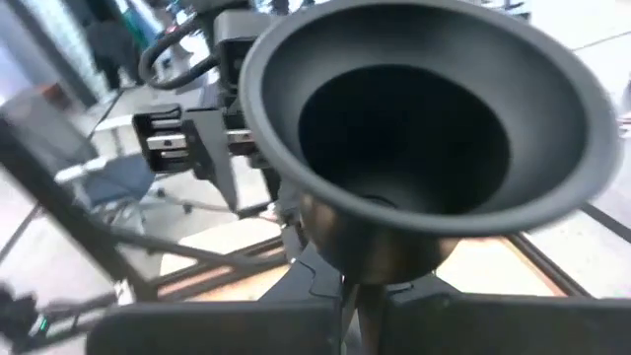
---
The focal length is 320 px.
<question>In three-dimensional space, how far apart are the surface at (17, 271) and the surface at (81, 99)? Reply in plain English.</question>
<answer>Taking depth into account, the surface at (17, 271) and the surface at (81, 99) are 2.44 meters apart.</answer>
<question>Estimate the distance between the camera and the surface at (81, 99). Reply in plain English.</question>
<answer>The camera sees the surface at (81, 99) at a depth of 3.79 meters.</answer>
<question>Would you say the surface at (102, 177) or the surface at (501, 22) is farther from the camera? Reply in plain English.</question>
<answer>Given the surface at (102, 177) and the surface at (501, 22), the farther one from the lens is the surface at (102, 177).</answer>
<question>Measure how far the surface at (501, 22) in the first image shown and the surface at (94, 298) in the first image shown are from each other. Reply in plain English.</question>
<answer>A straight line from the surface at (501, 22) in the first image shown to the surface at (94, 298) in the first image shown would be 0.87 meters long.</answer>
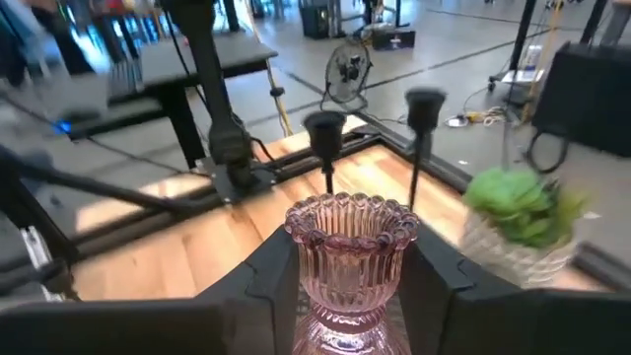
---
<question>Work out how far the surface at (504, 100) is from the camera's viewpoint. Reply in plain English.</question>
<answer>Along the camera's viewing axis, the surface at (504, 100) is 2.67 meters out.</answer>
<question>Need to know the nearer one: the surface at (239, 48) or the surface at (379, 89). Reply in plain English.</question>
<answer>Between the surface at (239, 48) and the surface at (379, 89), the lens is nearest to the surface at (239, 48).</answer>
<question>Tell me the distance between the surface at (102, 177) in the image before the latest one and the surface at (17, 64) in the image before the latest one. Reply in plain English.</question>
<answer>The 3D distance between the surface at (102, 177) in the image before the latest one and the surface at (17, 64) in the image before the latest one comes to 2.66 meters.</answer>
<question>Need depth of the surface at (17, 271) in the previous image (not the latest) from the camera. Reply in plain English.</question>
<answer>Along the camera's viewing axis, the surface at (17, 271) in the previous image (not the latest) is 2.11 meters out.</answer>
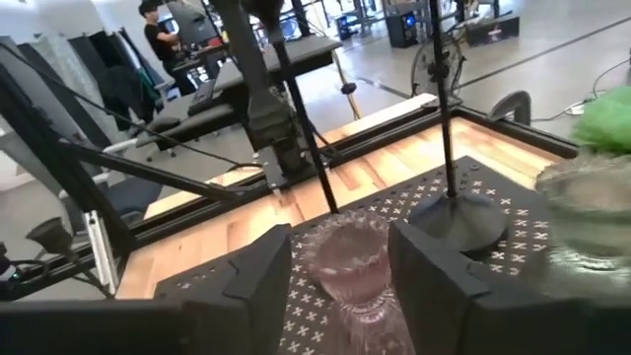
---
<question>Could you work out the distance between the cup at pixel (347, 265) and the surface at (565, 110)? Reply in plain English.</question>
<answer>The surface at (565, 110) lies at a distance from the cup at pixel (347, 265) of about 2.62 meters.</answer>
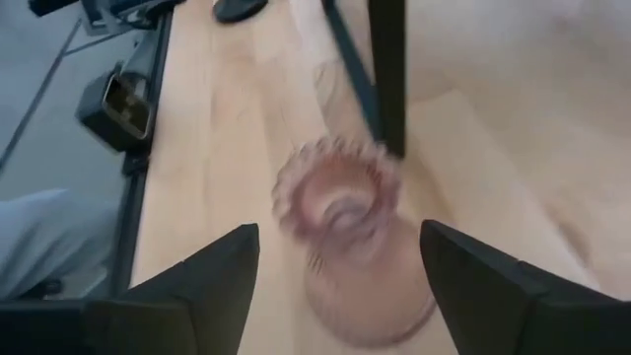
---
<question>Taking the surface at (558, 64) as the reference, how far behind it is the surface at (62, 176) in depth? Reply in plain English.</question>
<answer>Compared with the surface at (558, 64), the surface at (62, 176) is farther from the lens by 1.47 meters.</answer>
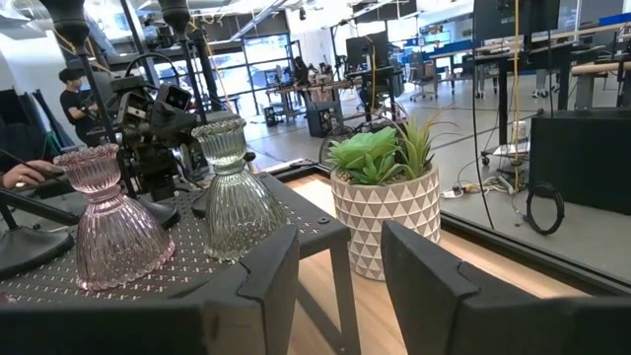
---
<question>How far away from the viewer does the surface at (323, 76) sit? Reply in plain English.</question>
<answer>Measured from the camera, the surface at (323, 76) is 5.27 meters away.</answer>
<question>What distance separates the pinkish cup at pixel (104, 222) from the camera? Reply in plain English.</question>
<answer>As far as I can tell, the pinkish cup at pixel (104, 222) is 0.22 meters from the camera.</answer>
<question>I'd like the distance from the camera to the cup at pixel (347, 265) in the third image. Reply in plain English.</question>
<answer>The distance from the camera to the cup at pixel (347, 265) in the third image is 0.13 meters.</answer>
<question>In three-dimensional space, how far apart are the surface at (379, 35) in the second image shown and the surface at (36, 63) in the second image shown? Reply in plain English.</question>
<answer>The vector from the surface at (379, 35) in the second image shown to the surface at (36, 63) in the second image shown has a length of 3.93 meters.</answer>
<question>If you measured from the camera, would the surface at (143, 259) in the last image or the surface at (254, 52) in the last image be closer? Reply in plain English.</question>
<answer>Measured from the camera, the closer of the surface at (143, 259) in the last image and the surface at (254, 52) in the last image is the surface at (143, 259) in the last image.</answer>
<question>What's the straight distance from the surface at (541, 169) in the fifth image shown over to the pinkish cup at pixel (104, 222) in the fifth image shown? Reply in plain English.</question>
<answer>The distance of the surface at (541, 169) in the fifth image shown from the pinkish cup at pixel (104, 222) in the fifth image shown is about 2.59 meters.</answer>
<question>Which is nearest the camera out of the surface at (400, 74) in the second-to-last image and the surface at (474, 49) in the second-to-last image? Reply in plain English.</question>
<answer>From the camera's viewpoint, the closer of the surface at (400, 74) in the second-to-last image and the surface at (474, 49) in the second-to-last image is the surface at (400, 74) in the second-to-last image.</answer>
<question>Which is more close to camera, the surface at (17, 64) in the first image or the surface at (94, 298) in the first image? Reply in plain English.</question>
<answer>Comparing the surface at (17, 64) in the first image and the surface at (94, 298) in the first image, the smaller distance from the camera belongs to the surface at (94, 298) in the first image.</answer>
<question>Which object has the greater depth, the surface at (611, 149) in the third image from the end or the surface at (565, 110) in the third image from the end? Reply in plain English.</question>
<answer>Comparing the surface at (565, 110) in the third image from the end and the surface at (611, 149) in the third image from the end, the more distant object is the surface at (565, 110) in the third image from the end.</answer>
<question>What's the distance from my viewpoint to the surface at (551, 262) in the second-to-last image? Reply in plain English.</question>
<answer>Measured from the camera, the surface at (551, 262) in the second-to-last image is 0.15 meters away.</answer>
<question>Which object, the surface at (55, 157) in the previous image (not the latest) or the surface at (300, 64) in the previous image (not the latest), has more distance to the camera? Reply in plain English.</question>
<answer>Given the surface at (55, 157) in the previous image (not the latest) and the surface at (300, 64) in the previous image (not the latest), the farther one from the lens is the surface at (55, 157) in the previous image (not the latest).</answer>
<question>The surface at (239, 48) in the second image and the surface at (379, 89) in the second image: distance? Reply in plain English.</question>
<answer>distance from the surface at (239, 48) in the second image to the surface at (379, 89) in the second image is roughly 2.31 meters</answer>
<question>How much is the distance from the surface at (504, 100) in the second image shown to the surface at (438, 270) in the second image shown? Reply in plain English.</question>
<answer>Measured in 3D, the distance from the surface at (504, 100) in the second image shown to the surface at (438, 270) in the second image shown is 3.12 meters.</answer>
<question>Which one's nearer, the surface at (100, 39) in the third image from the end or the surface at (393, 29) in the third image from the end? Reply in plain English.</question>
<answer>Of the surface at (100, 39) in the third image from the end and the surface at (393, 29) in the third image from the end, the camera is closer to the surface at (100, 39) in the third image from the end.</answer>
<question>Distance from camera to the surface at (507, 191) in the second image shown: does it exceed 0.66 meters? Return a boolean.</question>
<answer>false</answer>
